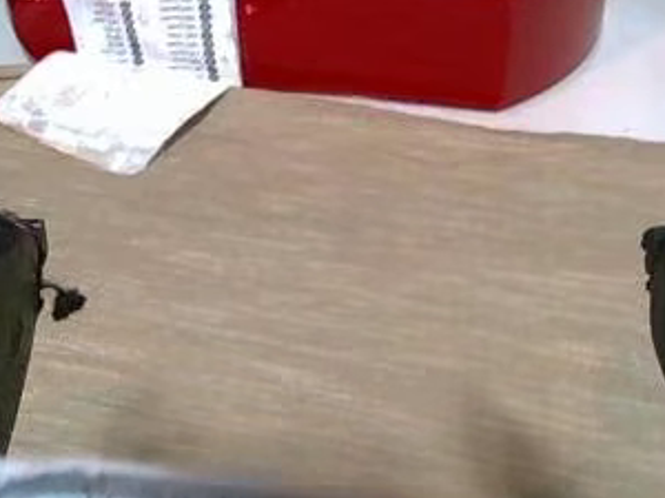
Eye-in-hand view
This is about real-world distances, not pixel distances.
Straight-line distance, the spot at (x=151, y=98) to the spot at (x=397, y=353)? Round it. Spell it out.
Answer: fifteen centimetres
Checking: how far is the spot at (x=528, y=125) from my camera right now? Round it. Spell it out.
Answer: thirty-four centimetres
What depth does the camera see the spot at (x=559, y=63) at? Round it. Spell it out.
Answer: thirty-six centimetres
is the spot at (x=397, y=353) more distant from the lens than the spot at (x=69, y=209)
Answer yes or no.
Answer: no
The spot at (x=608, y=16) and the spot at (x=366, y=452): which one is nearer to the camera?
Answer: the spot at (x=366, y=452)
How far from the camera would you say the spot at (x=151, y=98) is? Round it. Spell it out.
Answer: thirty-three centimetres
